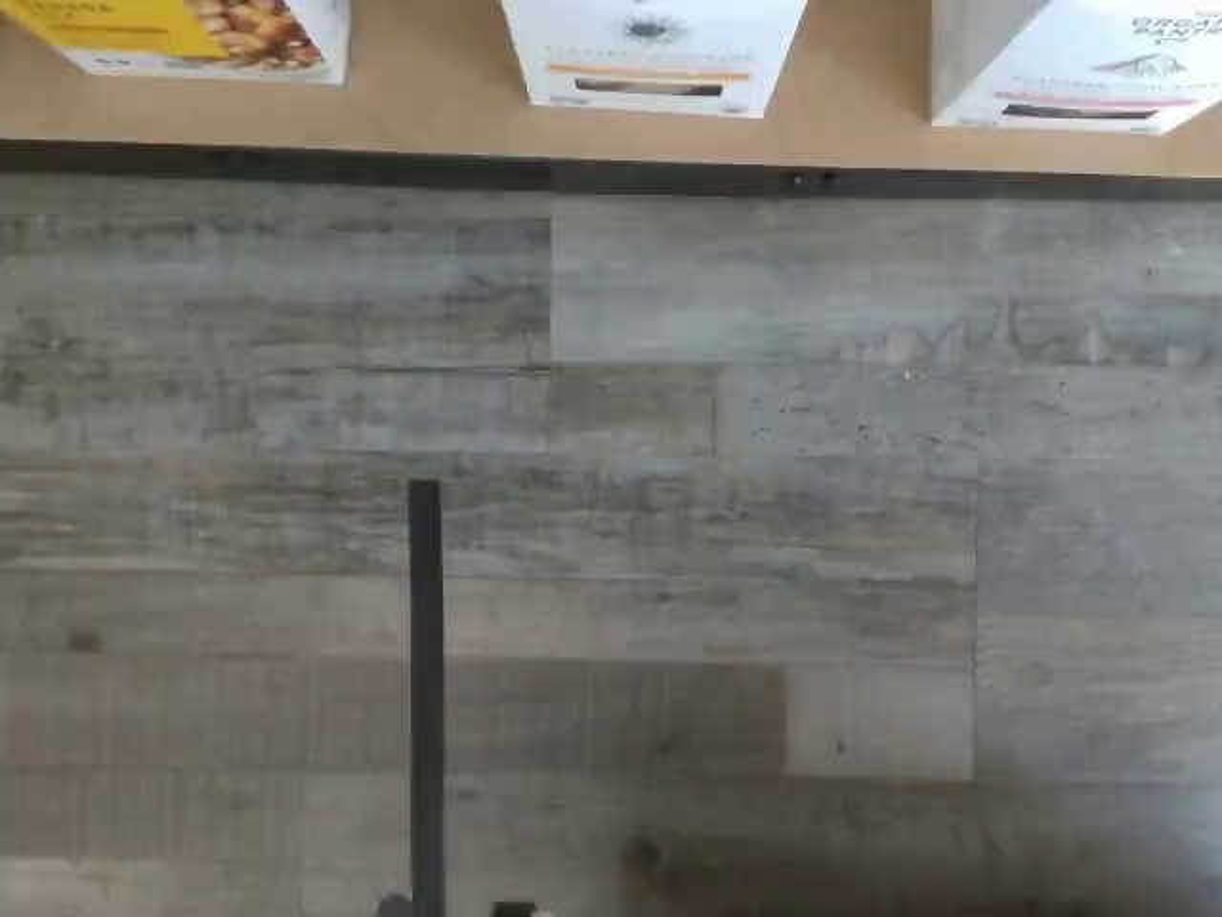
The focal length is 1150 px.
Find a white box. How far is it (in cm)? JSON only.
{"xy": [650, 54], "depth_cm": 50.3}
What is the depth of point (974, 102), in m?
0.543
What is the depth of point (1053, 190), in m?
0.659
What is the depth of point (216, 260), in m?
0.668
